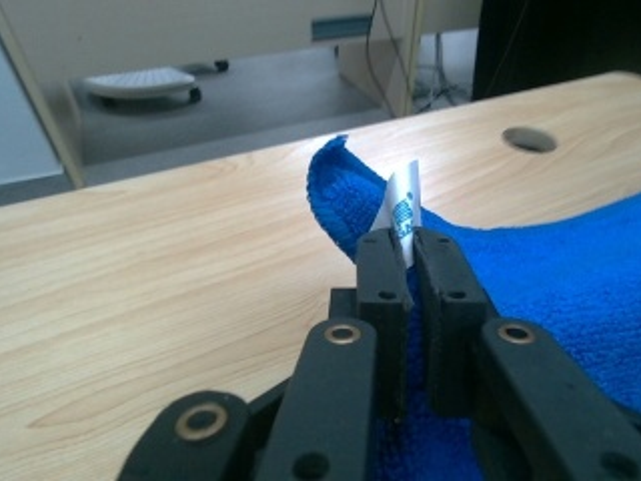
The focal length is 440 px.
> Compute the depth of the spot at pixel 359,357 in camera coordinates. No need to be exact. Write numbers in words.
Seven centimetres
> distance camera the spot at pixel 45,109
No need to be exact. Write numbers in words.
One hundred twenty-one centimetres
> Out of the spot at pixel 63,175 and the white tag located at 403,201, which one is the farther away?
The spot at pixel 63,175
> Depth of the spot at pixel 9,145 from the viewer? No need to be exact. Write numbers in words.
One hundred twenty-one centimetres
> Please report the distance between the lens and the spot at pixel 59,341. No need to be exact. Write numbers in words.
Twenty-three centimetres
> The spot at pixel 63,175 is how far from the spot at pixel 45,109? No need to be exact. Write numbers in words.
Nineteen centimetres
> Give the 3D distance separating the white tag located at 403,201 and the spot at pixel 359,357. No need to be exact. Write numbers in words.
Eight centimetres
